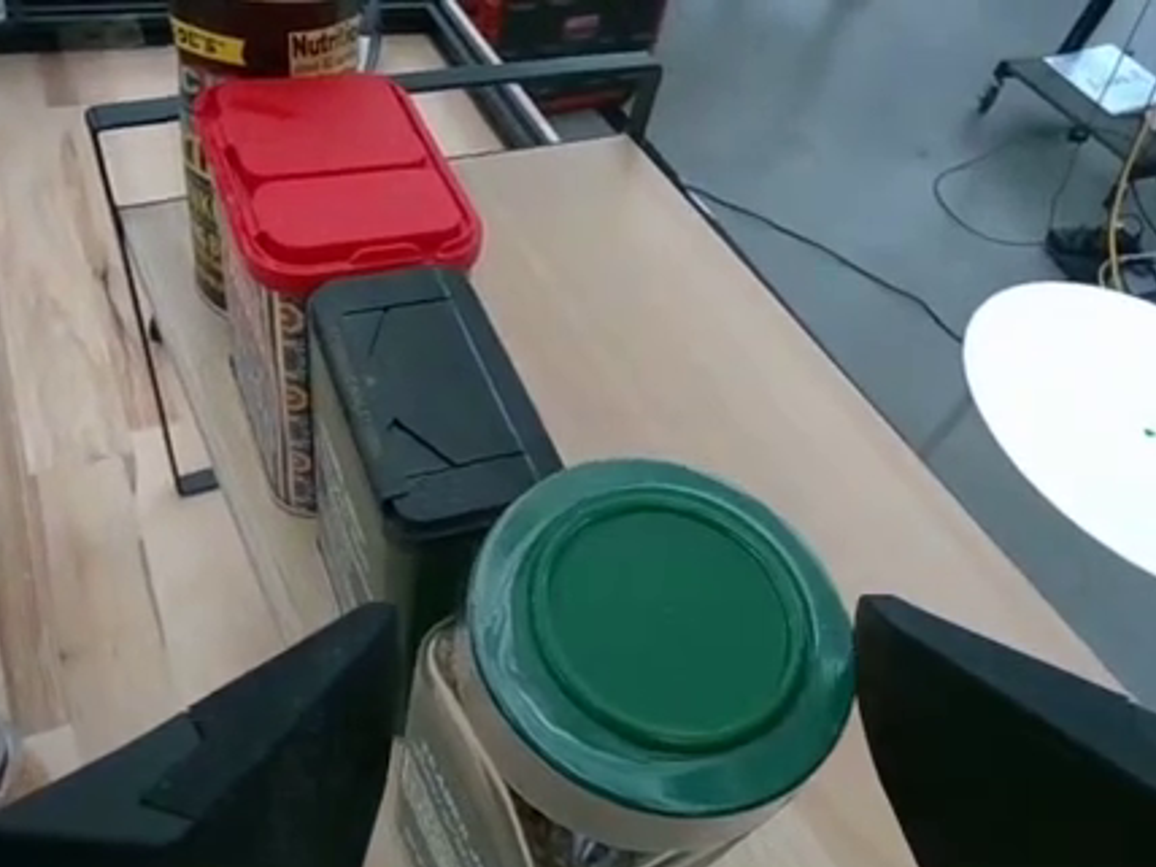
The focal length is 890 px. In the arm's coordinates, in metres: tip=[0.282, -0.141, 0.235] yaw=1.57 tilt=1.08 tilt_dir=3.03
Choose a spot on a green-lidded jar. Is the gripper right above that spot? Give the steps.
Green-lidded jar: at (654, 687)
Spot straight below the gripper: (637, 640)
Offset right in the picture ≈ -0.001 m
Offset up in the picture ≈ -0.012 m
Picture right, in the arm's axes = (cos(yaw), sin(yaw)) = (cos(1.57), sin(1.57)) = (0.001, 1.000)
Picture up, in the arm's axes = (-sin(yaw), cos(yaw)) = (-1.000, 0.001)
Move = offset right × picture right + offset up × picture up = -0.001 × (0.001, 1.000) + (-0.012) × (-1.000, 0.001) = (0.012, -0.001) m
New position = tip + move = (0.282, -0.141) + (0.012, -0.001) = (0.294, -0.142) m
Length of the move = √(0.012² + (-0.001)²) = 0.012 m
Lined up (within 0.02 m)? 0.012 < 0.02, so yes
